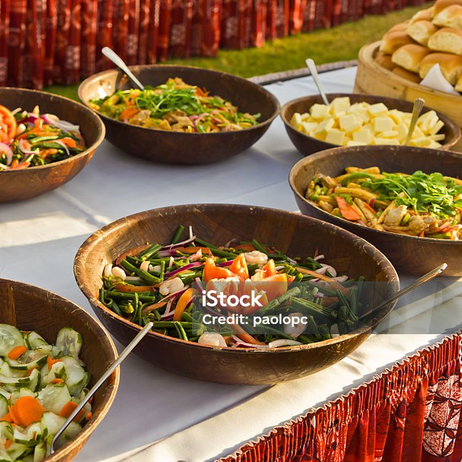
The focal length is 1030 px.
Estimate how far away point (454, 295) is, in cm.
134.2
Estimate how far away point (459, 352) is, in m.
1.306
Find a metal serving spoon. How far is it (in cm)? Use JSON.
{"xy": [100, 383], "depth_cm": 101.4}
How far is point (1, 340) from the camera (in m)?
1.118
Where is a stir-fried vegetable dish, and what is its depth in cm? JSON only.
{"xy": [237, 273], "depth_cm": 123.8}
